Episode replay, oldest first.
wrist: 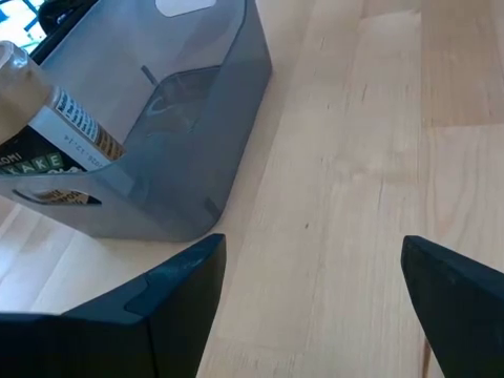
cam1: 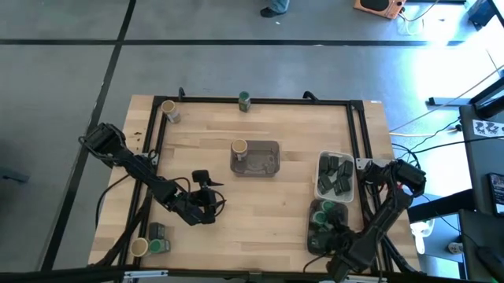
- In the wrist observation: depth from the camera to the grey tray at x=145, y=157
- 6.3in
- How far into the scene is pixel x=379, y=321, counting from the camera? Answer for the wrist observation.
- 5.8in
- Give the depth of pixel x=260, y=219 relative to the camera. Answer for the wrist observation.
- 8.0in
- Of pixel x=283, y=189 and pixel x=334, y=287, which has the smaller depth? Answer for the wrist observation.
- pixel x=334, y=287
